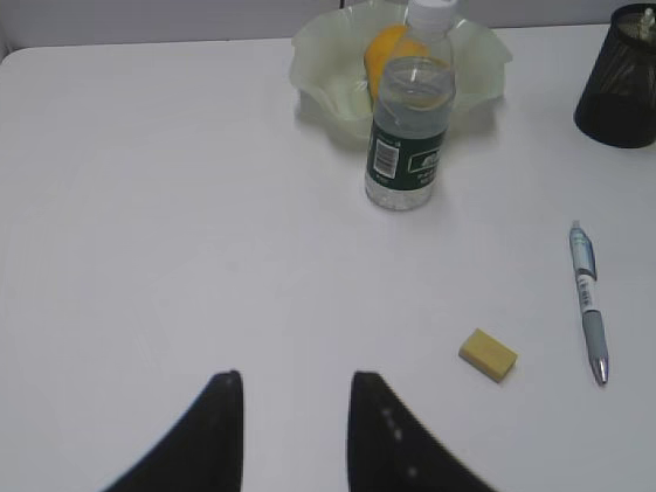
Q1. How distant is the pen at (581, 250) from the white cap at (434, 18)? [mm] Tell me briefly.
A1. Best guess: 211 mm.

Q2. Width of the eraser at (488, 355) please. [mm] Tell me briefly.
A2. 23 mm wide.

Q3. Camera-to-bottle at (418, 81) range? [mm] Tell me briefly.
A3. Maybe 412 mm.

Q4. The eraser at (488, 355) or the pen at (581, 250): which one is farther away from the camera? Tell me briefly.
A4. Looks like the pen.

